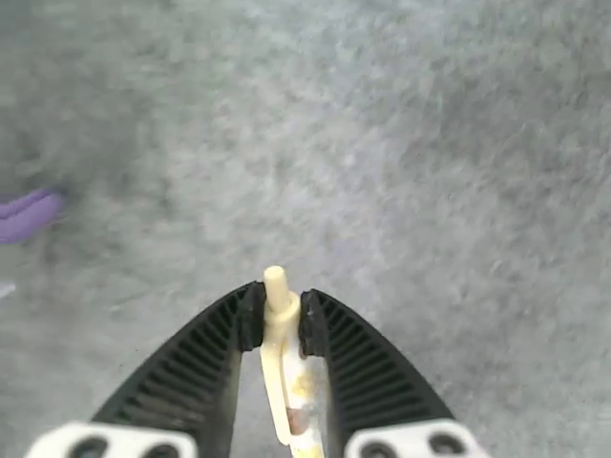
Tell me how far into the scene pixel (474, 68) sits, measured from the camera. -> About 20.8 centimeters.
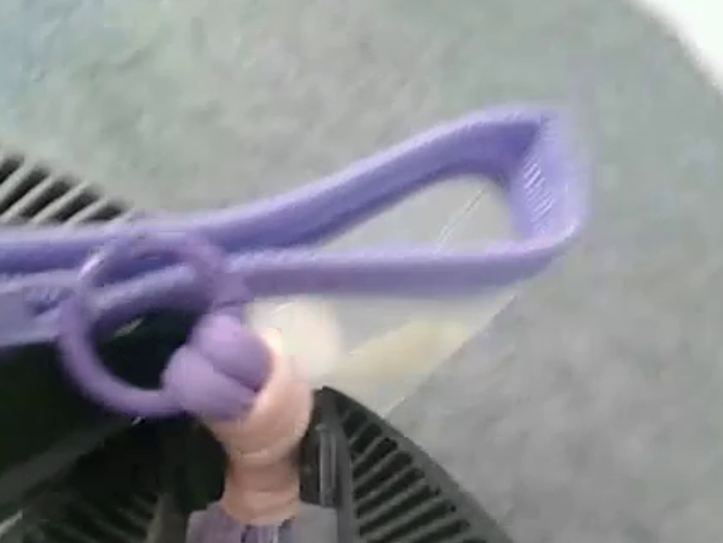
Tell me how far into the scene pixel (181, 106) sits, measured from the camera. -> About 39.5 centimeters.
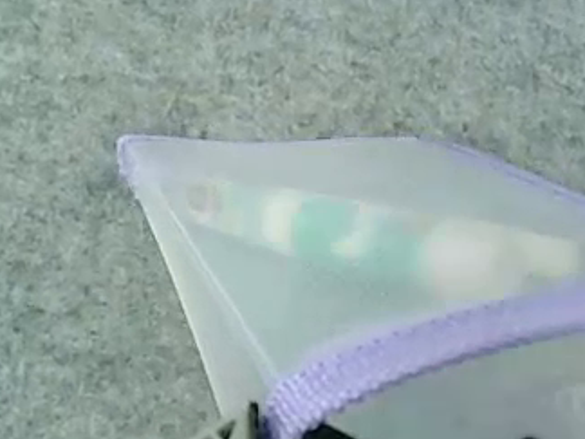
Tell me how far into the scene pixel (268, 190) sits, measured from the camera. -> About 29.4 centimeters.
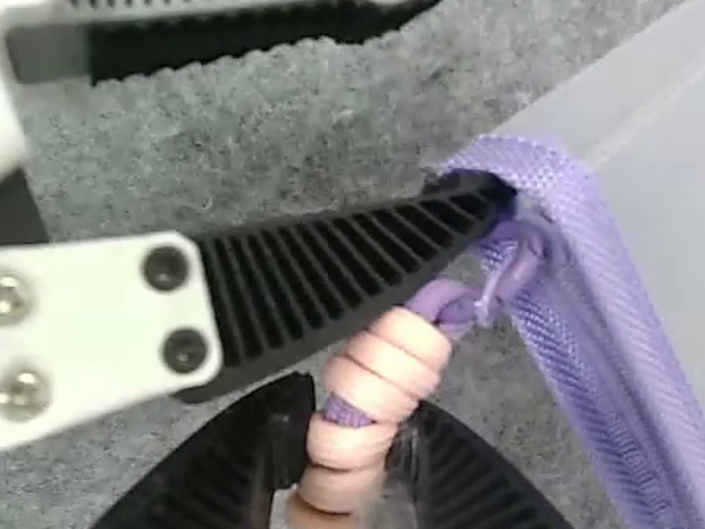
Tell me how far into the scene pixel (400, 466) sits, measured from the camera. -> About 11.7 centimeters.
